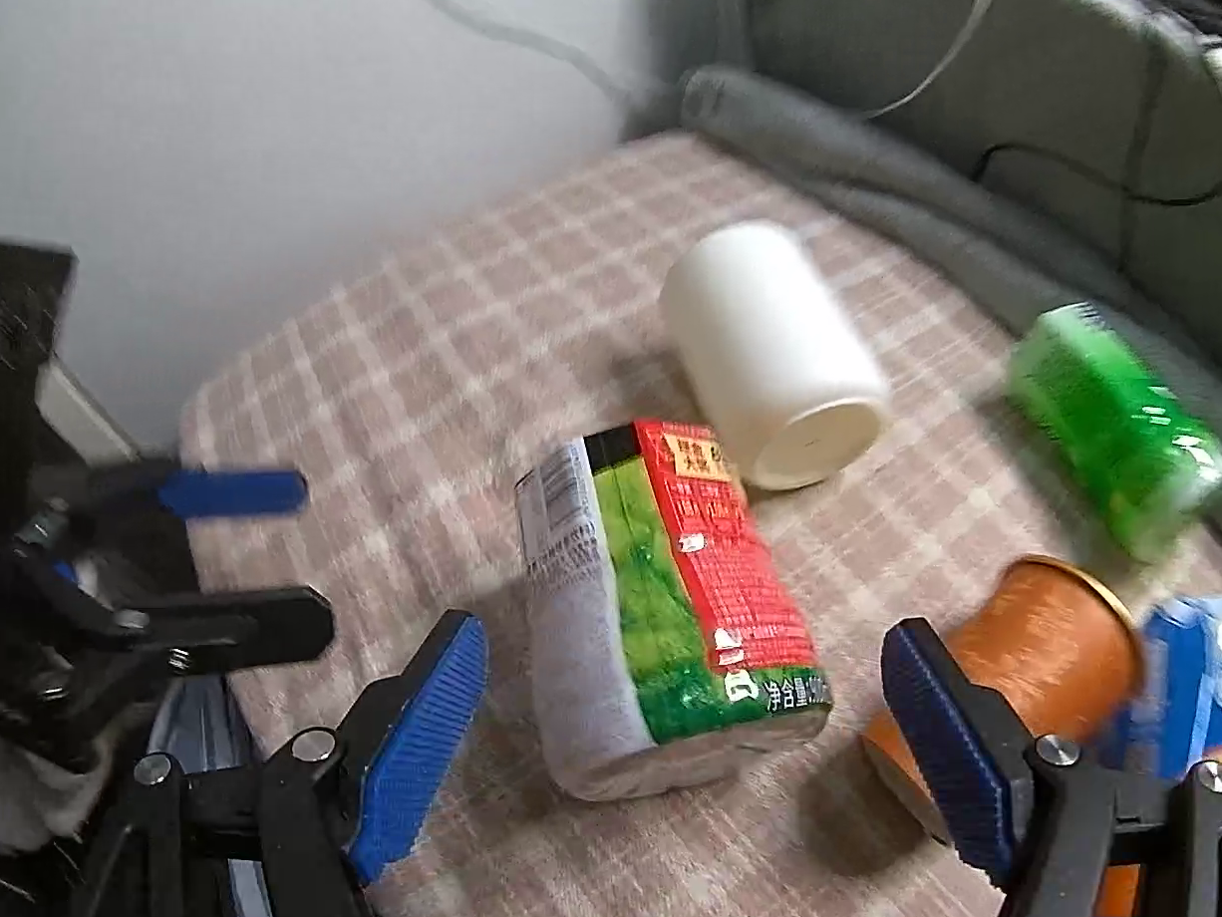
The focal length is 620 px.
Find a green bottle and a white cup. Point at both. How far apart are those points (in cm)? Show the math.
Green bottle: at (1149, 463), depth ≈ 19.7 cm
White cup: at (788, 387), depth ≈ 20.7 cm
Difference across the image ≈ 15.6 cm
Depth difference = 20.7 - 19.7 = 1.0 cm
Distance = √(difference across the image² + depth difference²) = √(15.6² + 1.0²) = 15.6 cm
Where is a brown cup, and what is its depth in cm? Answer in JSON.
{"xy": [1055, 639], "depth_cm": 15.2}
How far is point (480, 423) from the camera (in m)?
0.276
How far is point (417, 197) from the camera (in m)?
0.404
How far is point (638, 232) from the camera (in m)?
0.358
